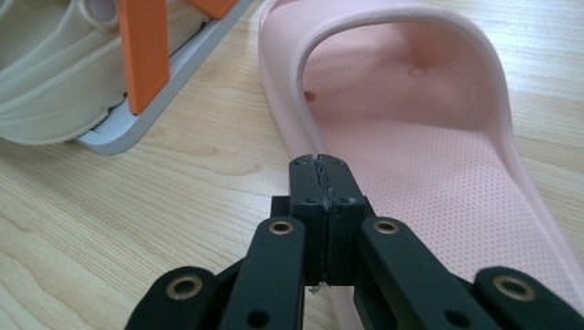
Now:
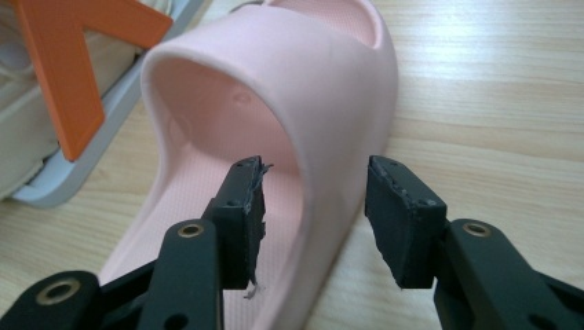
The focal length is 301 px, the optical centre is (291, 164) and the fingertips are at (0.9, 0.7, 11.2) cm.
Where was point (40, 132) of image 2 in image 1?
[111, 83]
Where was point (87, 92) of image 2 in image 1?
[159, 51]
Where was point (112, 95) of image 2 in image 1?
[176, 58]
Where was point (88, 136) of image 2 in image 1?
[153, 93]
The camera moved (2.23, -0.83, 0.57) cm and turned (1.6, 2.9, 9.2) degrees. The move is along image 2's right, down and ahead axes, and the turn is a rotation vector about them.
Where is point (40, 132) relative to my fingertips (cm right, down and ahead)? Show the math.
Match in image 1: (111, 83)
Lens distortion: small
Corrected for the turn = (111, 83) rotated by (-1.6, -2.9, -9.2) degrees = (80, 121)
Shift in x = 80 − 40 = 40 px
Pixels from centre = 80 − 291 = -211 px
Depth = (focal length × move right − pixels from centre × move ahead) ÷ shift = (301 × 2.23 − (-211) × 0.57) ÷ 40 = (671.23 − (-120.27)) ÷ 40 = 791.5 ÷ 40 = 19.8 cm
Right of the camera ≈ -16.7 cm
Down from the camera ≈ -2.1 cm
Offset = (right, down, depth) − fingertips = (-16.7, -2.1, 19.8) − (0.9, 0.7, 11.2) = (-17.6, -2.8, 8.6) cm
Between the fingers? no
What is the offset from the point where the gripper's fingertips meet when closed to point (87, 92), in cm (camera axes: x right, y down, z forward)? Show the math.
Match in image 1: (159, 51)
Lens distortion: small
Corrected for the turn = (159, 51) rotated by (-1.6, -2.9, -9.2) degrees = (126, 82)
Shift in x = 126 − 87 = 39 px
Pixels from centre = 126 − 291 = -165 px
Depth = (focal length × move right − pixels from centre × move ahead) ÷ shift = (301 × 2.23 − (-165) × 0.57) ÷ 39 = (671.23 − (-94.05)) ÷ 39 = 765.28 ÷ 39 = 19.6 cm
Right of the camera ≈ -13.4 cm
Down from the camera ≈ -4.8 cm
Offset = (right, down, depth) − fingertips = (-13.4, -4.8, 19.6) − (0.9, 0.7, 11.2) = (-14.3, -5.5, 8.4) cm
Between the fingers? no
